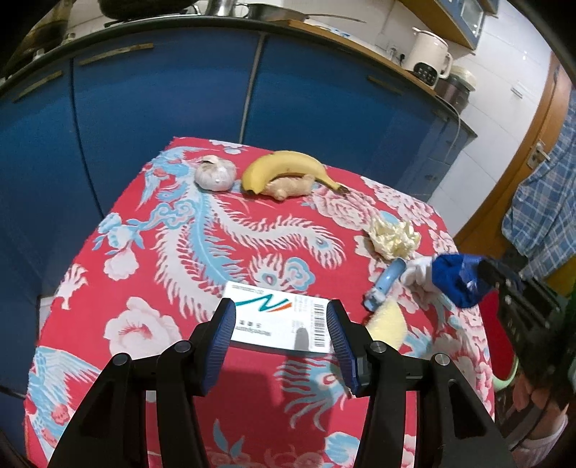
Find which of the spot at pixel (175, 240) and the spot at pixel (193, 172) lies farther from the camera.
spot at pixel (193, 172)
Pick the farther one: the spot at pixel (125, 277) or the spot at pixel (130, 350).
spot at pixel (125, 277)
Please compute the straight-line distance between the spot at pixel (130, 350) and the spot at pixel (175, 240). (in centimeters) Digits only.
12.0
